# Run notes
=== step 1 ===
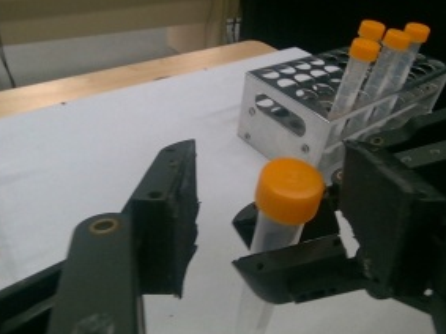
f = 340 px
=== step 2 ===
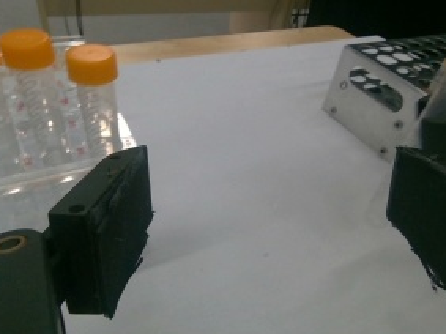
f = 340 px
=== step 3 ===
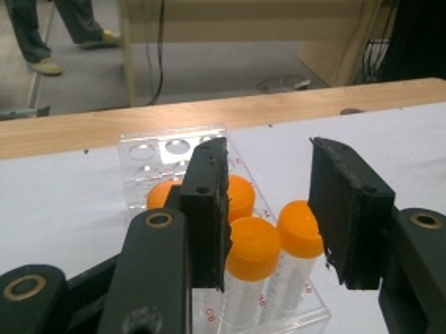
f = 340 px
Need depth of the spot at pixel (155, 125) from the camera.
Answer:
The spot at pixel (155, 125) lies at roughly 41.1 cm from the camera.
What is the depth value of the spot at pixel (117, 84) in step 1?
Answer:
The spot at pixel (117, 84) in step 1 lies at roughly 47.9 cm from the camera.
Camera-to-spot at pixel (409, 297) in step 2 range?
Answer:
The photo places the spot at pixel (409, 297) in step 2 at a depth of 21.3 cm.
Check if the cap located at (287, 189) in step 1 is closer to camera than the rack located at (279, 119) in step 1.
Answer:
Yep
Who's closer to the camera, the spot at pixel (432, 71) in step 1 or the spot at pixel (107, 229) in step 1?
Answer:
Comparing how far the spot at pixel (432, 71) in step 1 and the spot at pixel (107, 229) in step 1 are from the camera, the nearer is the spot at pixel (107, 229) in step 1.
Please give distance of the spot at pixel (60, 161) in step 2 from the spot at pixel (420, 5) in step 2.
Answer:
In the real scene, the spot at pixel (60, 161) in step 2 and the spot at pixel (420, 5) in step 2 are separated by 125.2 cm, point to point.
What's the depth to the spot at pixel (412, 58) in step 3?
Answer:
The distance between the lens and the spot at pixel (412, 58) in step 3 is 135.1 cm.
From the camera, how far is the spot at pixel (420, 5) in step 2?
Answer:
Relative to the camera, the spot at pixel (420, 5) in step 2 sits at a depth of 106.2 cm.
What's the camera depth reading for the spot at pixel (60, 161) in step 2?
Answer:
The distance between the lens and the spot at pixel (60, 161) in step 2 is 17.0 cm.
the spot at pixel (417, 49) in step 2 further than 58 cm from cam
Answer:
Nope
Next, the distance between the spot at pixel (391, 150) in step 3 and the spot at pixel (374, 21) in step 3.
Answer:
Measured in 3D, the distance from the spot at pixel (391, 150) in step 3 to the spot at pixel (374, 21) in step 3 is 148.0 cm.
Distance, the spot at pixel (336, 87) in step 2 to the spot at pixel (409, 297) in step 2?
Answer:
The vector from the spot at pixel (336, 87) in step 2 to the spot at pixel (409, 297) in step 2 has a length of 21.2 cm.
